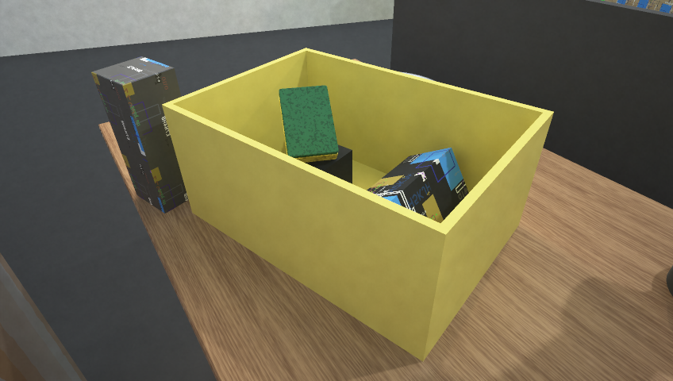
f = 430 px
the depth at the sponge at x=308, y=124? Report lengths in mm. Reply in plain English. Estimated at 558 millimeters.
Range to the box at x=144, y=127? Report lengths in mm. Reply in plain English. 543 millimeters, roughly.
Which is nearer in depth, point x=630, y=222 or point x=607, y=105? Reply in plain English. Point x=630, y=222 is nearer the lens.
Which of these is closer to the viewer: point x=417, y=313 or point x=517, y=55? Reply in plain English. That's point x=417, y=313.
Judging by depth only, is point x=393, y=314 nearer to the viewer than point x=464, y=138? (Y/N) Y
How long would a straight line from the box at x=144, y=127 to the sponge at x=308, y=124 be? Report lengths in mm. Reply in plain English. About 209 millimeters, straight-line.
